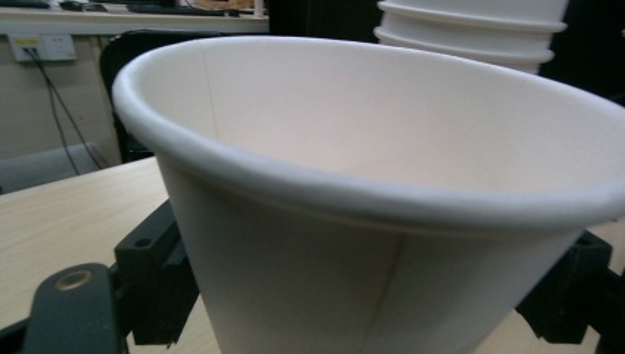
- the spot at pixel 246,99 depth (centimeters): 9
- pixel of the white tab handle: White tab handle not visible.
